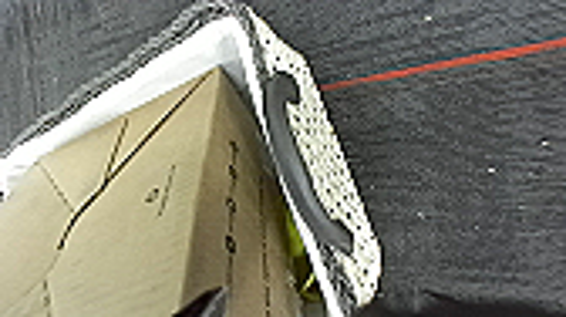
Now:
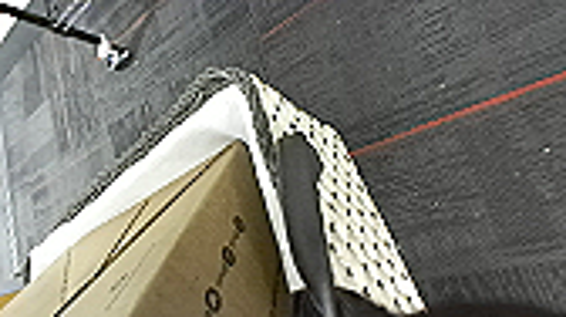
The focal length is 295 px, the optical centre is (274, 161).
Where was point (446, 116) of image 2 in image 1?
[422, 65]
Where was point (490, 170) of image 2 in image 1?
[456, 156]
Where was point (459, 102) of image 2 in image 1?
[445, 49]
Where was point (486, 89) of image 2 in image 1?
[490, 35]
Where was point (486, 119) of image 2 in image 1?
[474, 81]
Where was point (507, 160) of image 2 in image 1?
[483, 146]
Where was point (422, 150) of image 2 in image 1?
[375, 108]
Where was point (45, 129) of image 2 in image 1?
out of view
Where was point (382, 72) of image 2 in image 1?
out of view
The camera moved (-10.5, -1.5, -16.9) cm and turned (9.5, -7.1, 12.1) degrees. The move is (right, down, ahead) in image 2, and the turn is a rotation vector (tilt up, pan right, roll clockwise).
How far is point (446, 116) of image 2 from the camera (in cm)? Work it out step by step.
Match in image 1: (422, 65)
Lens distortion: small
Corrected for the turn = (422, 65) rotated by (-9.5, 7.1, -12.1) degrees = (443, 79)
Shift in y = 79 − 116 = -37 px
Pixels from centre = 79 − 161 = -82 px
Depth = (focal length × move down − pixels from centre × move ahead) / shift = (295 × (-1.5) − (-82) × (-16.9)) / (-37) = (-442.5 − 1385.8) / (-37) = -1828.3 / (-37) = 49.4 cm
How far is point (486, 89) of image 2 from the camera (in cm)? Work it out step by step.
Match in image 1: (490, 35)
Lens distortion: small
Corrected for the turn = (490, 35) rotated by (-9.5, 7.1, -12.1) degrees = (505, 34)
Shift in y = 34 − 89 = -55 px
Pixels from centre = 34 − 161 = -127 px
Depth = (focal length × move down − pixels from centre × move ahead) / shift = (295 × (-1.5) − (-127) × (-16.9)) / (-55) = (-442.5 − 2146.3) / (-55) = -2588.8 / (-55) = 47.1 cm
